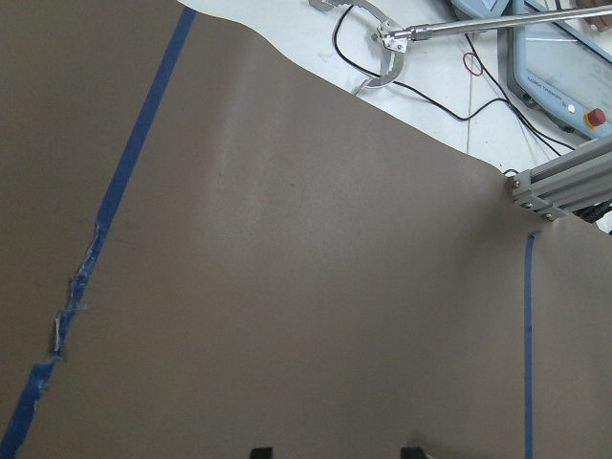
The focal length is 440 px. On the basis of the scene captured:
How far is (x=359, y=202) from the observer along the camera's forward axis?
1.271 feet

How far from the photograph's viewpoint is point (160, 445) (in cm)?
26.6

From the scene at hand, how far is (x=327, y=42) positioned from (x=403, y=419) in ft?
1.490

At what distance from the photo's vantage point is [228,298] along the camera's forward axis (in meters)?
0.310

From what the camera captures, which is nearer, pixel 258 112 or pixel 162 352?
pixel 162 352

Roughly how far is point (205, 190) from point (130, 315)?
0.101m

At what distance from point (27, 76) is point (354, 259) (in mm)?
266

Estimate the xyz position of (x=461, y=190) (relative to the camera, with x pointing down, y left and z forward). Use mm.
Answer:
(-42, -157, 452)

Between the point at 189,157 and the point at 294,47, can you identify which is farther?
the point at 294,47

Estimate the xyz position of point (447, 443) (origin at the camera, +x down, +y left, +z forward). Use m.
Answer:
(0.170, -0.113, 0.359)

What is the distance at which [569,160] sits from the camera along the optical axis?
1.411 ft

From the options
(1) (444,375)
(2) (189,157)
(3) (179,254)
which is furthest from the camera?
(1) (444,375)

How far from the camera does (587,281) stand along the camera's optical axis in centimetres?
50.9

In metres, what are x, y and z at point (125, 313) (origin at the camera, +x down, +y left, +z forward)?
(0.051, 0.113, 0.278)

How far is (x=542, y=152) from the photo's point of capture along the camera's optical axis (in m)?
0.726

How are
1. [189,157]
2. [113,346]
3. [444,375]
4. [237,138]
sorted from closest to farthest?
[113,346], [189,157], [237,138], [444,375]

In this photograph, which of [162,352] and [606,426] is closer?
[162,352]

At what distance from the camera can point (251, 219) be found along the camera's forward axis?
0.336 metres

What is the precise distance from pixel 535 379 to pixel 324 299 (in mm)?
237

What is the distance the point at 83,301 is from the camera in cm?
26.8

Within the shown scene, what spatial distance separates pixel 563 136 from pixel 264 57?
2.020 ft

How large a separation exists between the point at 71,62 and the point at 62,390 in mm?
215

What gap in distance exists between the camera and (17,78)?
28.6 cm
